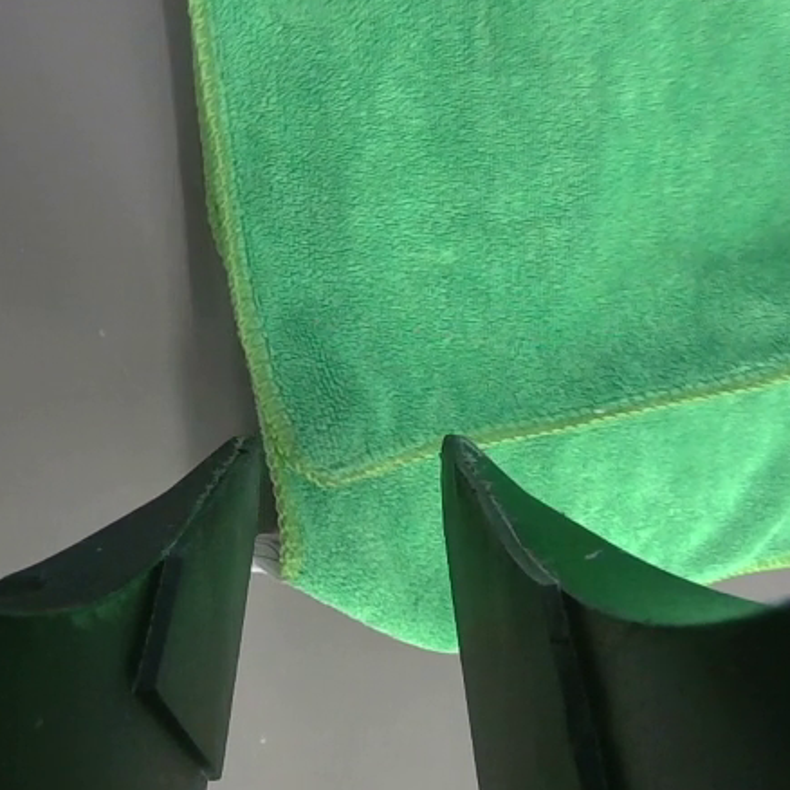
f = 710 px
Work out how far left or right the green towel located at [560, 192] is from the claw.
right: 5.5 cm
remaining gripper advance to the green towel located at [560, 192]?
approx. 7.3 cm
